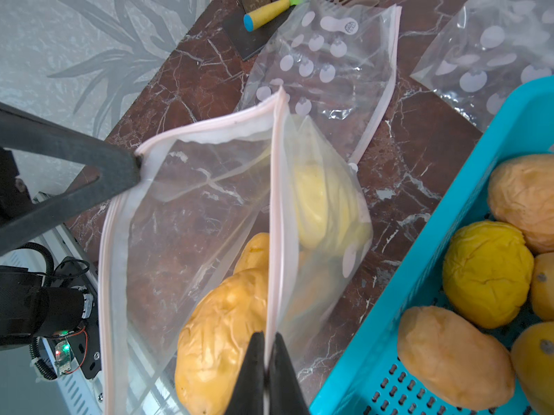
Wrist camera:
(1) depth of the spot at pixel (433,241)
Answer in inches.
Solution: 6.9 in
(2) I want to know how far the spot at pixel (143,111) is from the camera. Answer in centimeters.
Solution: 48.9 cm
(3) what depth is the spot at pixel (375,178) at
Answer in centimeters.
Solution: 30.9 cm
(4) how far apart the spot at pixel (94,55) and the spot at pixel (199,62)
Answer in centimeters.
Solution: 22.3 cm
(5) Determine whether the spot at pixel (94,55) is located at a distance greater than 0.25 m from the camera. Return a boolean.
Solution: true
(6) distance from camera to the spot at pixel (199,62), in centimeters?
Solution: 48.8 cm
